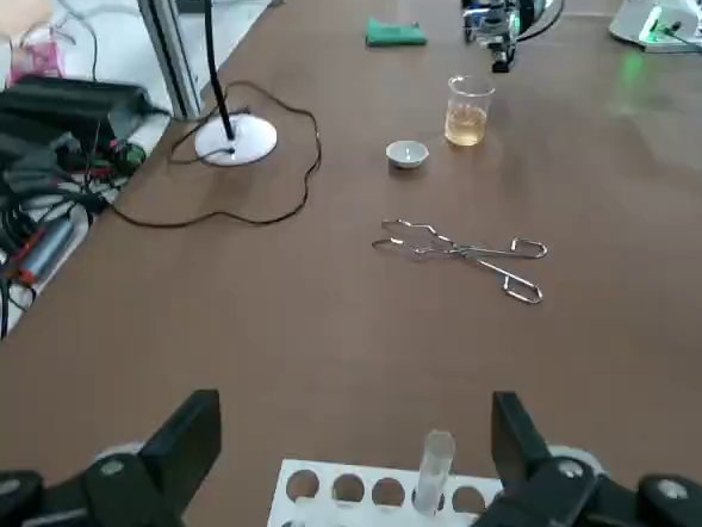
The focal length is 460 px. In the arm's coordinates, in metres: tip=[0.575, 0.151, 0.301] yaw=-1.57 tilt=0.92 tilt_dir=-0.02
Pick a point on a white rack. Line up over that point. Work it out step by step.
White rack: at (323, 485)
Where the gripper would land: below the image
Offset right in the image ≈ -0.034 m
Offset up in the image ≈ 0.037 m
Image right, in the arm's axes = (cos(yaw), sin(yaw)) = (cos(-1.57), sin(-1.57)) = (0.001, -1.000)
Image up, in the arm's axes = (-sin(yaw), cos(yaw)) = (1.000, 0.001)
Move = offset right × image right + offset up × image up = -0.034 × (0.001, -1.000) + 0.037 × (1.000, 0.001) = (0.037, 0.034) m
Target = tip + move = (0.575, 0.151) + (0.037, 0.034) = (0.612, 0.185) m
Length of the move = √(0.037² + 0.034²) = 0.050 m
Lined up to begin with (within 0.02 m)? 0.050 ≥ 0.02, so no
